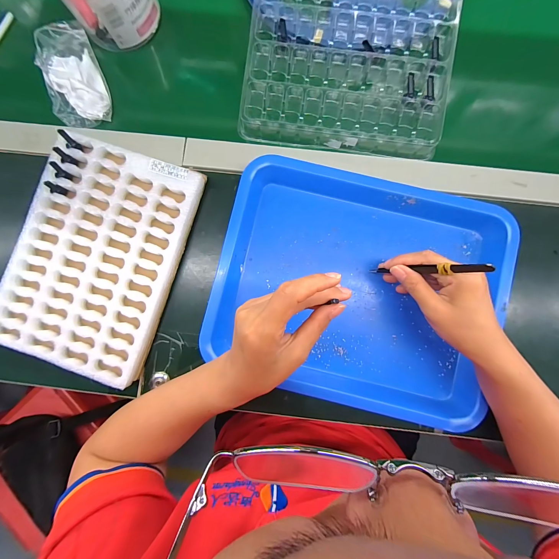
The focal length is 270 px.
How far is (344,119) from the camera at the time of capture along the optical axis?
0.340 metres

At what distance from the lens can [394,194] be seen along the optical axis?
0.315 meters

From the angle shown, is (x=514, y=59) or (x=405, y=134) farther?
(x=514, y=59)

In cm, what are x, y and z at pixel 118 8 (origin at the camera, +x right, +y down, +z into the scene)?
(-19.5, -32.7, 32.1)

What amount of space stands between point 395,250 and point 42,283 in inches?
17.17

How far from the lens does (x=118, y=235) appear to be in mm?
324

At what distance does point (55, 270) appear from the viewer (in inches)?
12.68

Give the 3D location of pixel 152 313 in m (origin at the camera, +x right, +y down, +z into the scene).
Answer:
(-0.154, 0.041, 0.321)

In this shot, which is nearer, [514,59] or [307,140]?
[307,140]

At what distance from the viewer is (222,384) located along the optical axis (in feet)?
0.790

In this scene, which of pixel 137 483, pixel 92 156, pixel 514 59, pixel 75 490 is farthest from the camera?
pixel 514 59

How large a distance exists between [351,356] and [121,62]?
0.537 m

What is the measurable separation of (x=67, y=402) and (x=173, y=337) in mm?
472

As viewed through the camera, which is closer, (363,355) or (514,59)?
(363,355)

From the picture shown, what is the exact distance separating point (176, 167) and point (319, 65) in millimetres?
226

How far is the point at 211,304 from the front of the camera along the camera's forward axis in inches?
12.17

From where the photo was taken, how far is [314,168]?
325mm

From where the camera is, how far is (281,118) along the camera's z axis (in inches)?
13.66

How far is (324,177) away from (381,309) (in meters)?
0.177

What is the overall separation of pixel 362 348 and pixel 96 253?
345 millimetres

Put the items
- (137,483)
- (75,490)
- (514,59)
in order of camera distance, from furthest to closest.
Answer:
1. (514,59)
2. (137,483)
3. (75,490)

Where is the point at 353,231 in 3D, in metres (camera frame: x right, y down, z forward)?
(0.094, -0.062, 0.338)

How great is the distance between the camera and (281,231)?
340 mm
